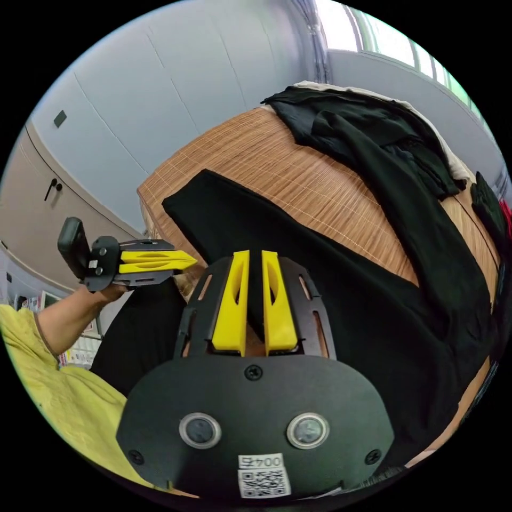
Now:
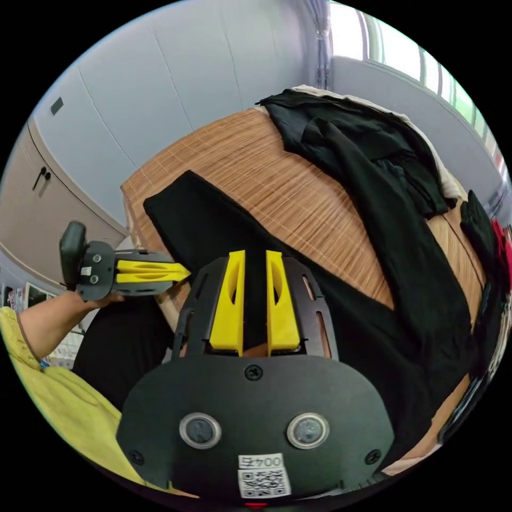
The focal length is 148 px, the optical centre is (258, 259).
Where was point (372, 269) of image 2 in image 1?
[394, 248]
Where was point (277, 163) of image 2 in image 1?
[290, 156]
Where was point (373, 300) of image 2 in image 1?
[398, 277]
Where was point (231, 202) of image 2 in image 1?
[252, 194]
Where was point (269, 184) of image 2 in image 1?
[285, 175]
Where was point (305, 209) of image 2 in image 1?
[323, 196]
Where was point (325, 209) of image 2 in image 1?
[343, 195]
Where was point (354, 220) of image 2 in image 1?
[371, 203]
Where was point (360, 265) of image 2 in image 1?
[382, 245]
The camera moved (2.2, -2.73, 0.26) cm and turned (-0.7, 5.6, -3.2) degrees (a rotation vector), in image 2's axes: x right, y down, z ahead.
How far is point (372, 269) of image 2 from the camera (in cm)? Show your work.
In image 1: (394, 248)
Lens distortion: too large to triangulate
Depth ≈ 23.7 cm
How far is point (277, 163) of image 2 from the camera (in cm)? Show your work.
In image 1: (290, 156)
Lens distortion: too large to triangulate
Depth ≈ 37.3 cm
